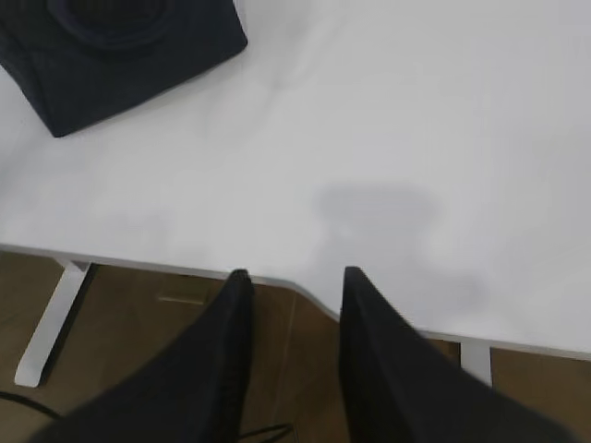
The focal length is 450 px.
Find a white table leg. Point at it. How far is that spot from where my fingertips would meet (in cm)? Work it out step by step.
Where the fingertips would meet: at (293, 299), depth ≈ 12.1 cm
White table leg: at (45, 332), depth ≈ 123.8 cm
Ahead = object depth - fingertip depth = 123.8 - 12.1 = 111.7 cm
Right of the fingertips ≈ -68.1 cm
Down from the fingertips ≈ 32.1 cm
Straight-line distance = sqrt(ahead^2 + right^2 + down^2) = sqrt(111.7^2 + (-68.1)^2 + 32.1^2) = 134.7 cm
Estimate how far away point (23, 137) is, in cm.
47.3
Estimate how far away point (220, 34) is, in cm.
46.1
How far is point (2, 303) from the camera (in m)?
1.318
